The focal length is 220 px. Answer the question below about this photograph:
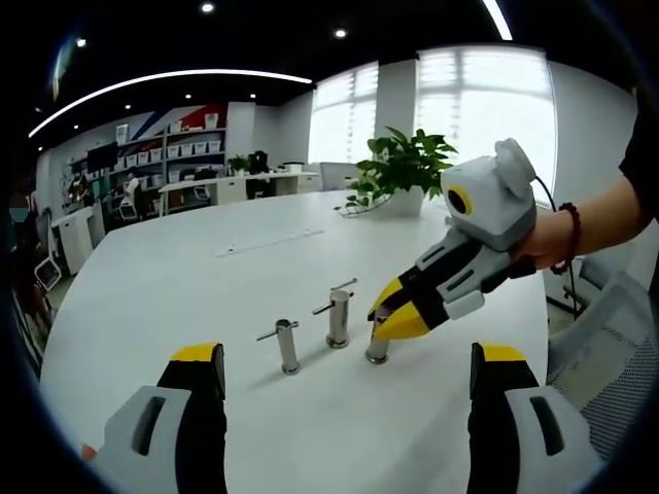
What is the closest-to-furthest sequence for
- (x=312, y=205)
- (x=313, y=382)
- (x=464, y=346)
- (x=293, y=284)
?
1. (x=313, y=382)
2. (x=464, y=346)
3. (x=293, y=284)
4. (x=312, y=205)

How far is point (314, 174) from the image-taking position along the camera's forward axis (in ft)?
11.391

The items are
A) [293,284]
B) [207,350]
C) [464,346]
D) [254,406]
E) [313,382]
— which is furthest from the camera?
[293,284]

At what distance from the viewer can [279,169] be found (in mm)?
3832

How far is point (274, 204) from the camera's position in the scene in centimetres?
91.7

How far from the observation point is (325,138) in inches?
157.13

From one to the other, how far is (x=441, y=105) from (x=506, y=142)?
283.2 cm

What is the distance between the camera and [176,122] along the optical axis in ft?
10.728

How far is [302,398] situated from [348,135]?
13.102ft

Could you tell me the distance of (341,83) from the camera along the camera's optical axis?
3.369 m

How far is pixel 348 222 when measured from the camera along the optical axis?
681 millimetres

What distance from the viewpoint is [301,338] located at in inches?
9.14

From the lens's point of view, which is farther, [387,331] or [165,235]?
[165,235]

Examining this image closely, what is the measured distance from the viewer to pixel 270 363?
0.192m

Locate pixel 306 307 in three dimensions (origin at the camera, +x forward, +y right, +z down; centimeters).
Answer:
(28.6, -4.9, 7.7)

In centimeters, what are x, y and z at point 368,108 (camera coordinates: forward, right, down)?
(304.3, 42.4, -234.2)

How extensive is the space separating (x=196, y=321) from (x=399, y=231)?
0.569 metres

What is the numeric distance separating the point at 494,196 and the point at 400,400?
18.7 centimetres

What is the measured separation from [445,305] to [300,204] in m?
0.844

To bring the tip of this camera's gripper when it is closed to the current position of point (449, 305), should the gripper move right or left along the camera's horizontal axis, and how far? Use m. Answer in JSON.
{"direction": "right", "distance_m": 0.077}

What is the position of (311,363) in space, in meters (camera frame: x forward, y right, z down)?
(0.199, -0.031, 0.115)

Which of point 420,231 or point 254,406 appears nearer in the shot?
point 254,406

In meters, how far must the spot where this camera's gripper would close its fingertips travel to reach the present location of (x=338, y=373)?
0.097

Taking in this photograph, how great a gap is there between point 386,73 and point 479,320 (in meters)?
3.588

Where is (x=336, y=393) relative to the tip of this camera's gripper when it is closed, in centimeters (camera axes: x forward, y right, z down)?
(5.1, -0.9, 7.2)

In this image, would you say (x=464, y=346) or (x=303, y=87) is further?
(x=303, y=87)

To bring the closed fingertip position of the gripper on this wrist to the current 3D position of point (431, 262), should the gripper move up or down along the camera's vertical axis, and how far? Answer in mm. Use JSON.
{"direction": "up", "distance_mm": 47}
